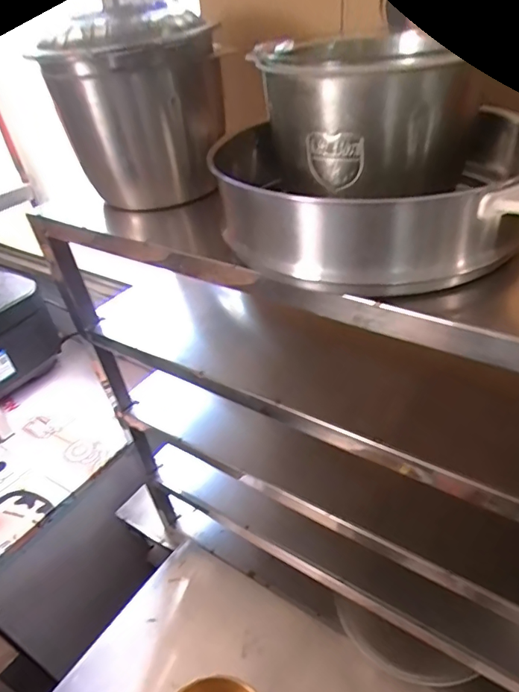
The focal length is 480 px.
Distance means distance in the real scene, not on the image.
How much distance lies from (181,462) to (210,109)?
0.60 metres

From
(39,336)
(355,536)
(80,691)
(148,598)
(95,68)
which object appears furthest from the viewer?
(39,336)

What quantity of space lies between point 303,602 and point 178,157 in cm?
68.7

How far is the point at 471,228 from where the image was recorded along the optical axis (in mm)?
361

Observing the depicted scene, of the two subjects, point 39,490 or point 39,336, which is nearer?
point 39,490

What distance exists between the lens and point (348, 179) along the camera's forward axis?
37.8 centimetres

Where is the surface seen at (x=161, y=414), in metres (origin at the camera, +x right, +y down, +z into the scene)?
(-0.165, 0.118, 0.819)

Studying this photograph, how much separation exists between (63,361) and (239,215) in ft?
3.27

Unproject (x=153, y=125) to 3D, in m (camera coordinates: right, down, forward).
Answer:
(-0.106, -0.220, 0.514)

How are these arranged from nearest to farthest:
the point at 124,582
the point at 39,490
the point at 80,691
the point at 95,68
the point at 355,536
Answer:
1. the point at 95,68
2. the point at 355,536
3. the point at 80,691
4. the point at 39,490
5. the point at 124,582

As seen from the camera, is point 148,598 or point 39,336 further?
point 39,336

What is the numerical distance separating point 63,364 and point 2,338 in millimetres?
191

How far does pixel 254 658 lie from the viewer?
0.73m

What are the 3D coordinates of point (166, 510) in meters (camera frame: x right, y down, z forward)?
(-0.179, 0.318, 0.919)

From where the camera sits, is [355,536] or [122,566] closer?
[355,536]

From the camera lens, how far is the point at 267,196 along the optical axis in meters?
0.40

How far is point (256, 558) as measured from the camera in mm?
856

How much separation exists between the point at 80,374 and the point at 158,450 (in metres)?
0.48

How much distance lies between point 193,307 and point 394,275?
534 mm

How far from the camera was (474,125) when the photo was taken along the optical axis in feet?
1.32

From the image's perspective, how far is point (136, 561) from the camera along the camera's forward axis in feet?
3.54

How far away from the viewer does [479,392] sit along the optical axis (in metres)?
0.51

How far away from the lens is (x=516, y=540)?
55.0 centimetres
